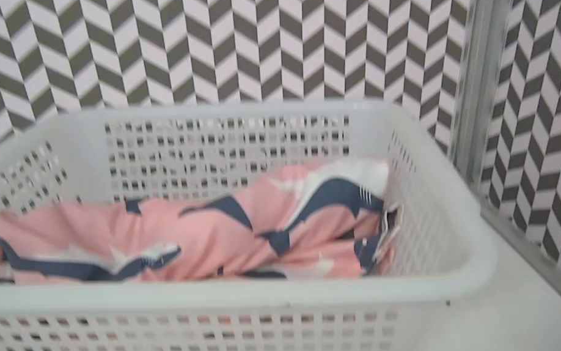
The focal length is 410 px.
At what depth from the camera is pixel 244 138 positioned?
443 millimetres

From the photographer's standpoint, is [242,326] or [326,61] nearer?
[242,326]

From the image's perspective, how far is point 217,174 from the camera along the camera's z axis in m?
0.46

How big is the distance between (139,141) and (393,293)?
1.039 ft

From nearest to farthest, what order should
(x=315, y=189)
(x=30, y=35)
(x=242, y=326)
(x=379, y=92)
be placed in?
(x=242, y=326)
(x=315, y=189)
(x=30, y=35)
(x=379, y=92)

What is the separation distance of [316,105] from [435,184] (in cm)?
18.7

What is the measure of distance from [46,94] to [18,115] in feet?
0.13

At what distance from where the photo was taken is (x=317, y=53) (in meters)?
0.47

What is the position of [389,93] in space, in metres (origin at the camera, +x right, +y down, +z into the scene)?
(0.129, -0.093, 0.503)

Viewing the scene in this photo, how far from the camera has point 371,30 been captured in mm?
468

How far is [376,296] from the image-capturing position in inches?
8.06

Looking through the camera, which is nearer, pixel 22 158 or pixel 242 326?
pixel 242 326

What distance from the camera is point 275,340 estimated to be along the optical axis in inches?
9.57

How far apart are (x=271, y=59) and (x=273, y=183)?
177 millimetres

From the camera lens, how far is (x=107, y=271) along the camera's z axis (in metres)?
0.29

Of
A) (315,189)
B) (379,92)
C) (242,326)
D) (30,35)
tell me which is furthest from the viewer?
(379,92)

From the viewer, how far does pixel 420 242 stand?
0.29 meters

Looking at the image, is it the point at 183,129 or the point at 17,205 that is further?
the point at 183,129

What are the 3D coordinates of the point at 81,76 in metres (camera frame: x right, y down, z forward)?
(-0.216, -0.100, 0.425)

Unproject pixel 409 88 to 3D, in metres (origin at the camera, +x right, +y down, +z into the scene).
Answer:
(0.153, -0.099, 0.505)

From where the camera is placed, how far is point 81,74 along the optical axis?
424 mm

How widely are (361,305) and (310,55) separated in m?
0.32

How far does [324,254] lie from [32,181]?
0.856ft
